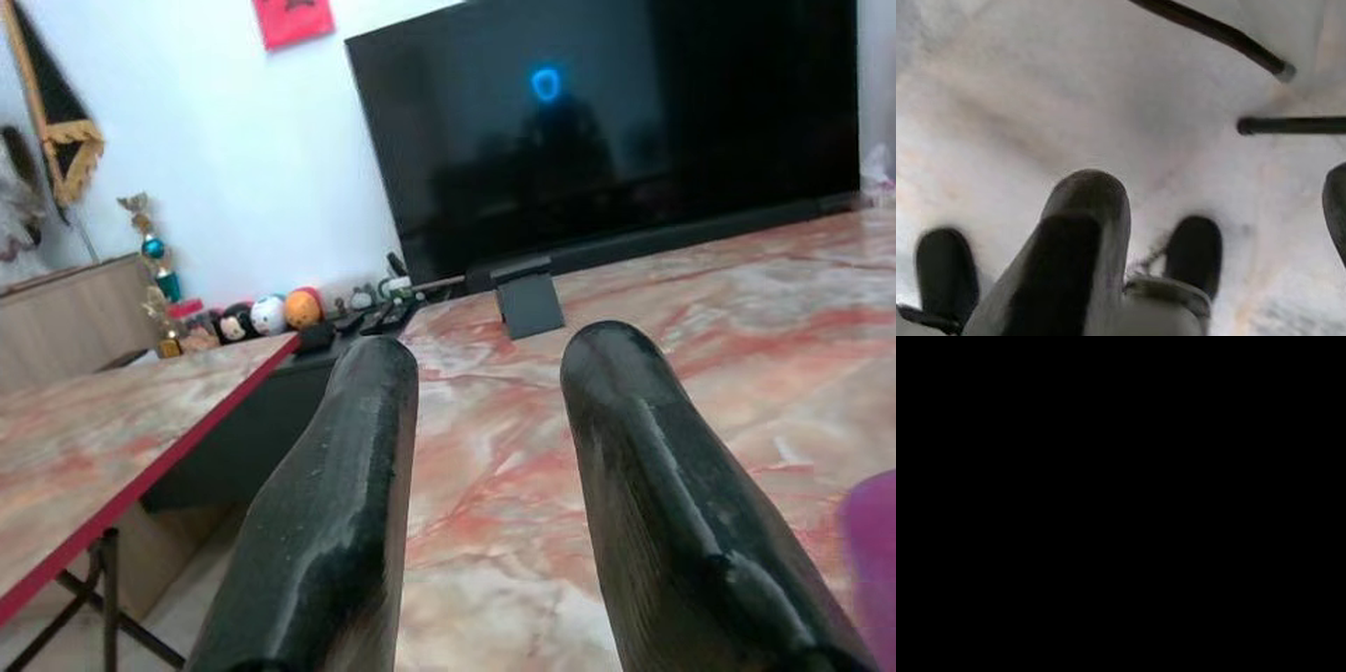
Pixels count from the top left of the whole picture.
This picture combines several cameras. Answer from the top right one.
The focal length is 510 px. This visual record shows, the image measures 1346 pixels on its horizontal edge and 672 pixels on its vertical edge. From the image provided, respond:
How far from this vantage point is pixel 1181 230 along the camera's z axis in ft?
2.102

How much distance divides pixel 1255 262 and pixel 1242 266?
18 millimetres

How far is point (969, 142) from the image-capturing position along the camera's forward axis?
666mm

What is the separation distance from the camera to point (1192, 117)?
2.124 feet

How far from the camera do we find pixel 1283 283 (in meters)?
0.635

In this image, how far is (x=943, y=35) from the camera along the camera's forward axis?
2.211ft

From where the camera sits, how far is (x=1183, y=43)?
650 millimetres

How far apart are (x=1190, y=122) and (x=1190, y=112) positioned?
1.3 cm

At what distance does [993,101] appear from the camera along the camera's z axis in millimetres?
666

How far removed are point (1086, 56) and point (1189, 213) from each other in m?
0.242

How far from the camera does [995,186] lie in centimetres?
66.2

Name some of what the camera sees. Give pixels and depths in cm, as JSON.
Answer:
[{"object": "floor", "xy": [1018, 75], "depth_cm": 66.4}]

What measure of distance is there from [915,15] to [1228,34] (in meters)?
0.405

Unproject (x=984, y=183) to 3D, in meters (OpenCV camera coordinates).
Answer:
(-0.172, 0.019, 0.663)

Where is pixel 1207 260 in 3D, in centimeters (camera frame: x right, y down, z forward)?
(11.0, 11.5, 62.6)
